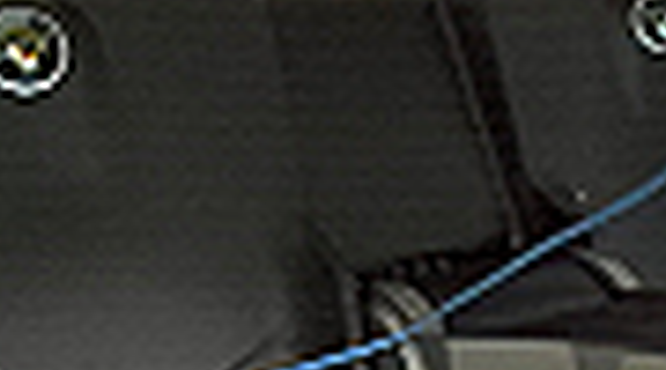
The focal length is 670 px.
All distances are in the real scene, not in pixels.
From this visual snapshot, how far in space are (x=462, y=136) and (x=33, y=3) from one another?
1.124 feet

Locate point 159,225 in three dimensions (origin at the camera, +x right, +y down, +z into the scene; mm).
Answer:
(-113, 27, 429)

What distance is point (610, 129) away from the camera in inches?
23.40

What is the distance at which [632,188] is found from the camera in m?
0.59

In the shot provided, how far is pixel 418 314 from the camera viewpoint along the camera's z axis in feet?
1.28

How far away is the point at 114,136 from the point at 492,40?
31.7cm

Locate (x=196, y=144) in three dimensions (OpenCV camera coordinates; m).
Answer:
(-0.092, -0.027, 0.449)

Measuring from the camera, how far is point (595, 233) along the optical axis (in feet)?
1.84

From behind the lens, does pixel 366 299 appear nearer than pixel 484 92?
Yes

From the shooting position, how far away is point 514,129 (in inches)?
21.87

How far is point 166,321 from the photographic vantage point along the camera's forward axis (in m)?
0.41

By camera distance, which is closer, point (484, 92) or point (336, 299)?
point (336, 299)

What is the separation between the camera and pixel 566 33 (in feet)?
1.97

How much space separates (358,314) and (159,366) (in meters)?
0.13

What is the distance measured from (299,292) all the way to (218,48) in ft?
0.59

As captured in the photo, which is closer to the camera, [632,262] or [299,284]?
[299,284]

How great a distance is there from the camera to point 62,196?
41.4cm
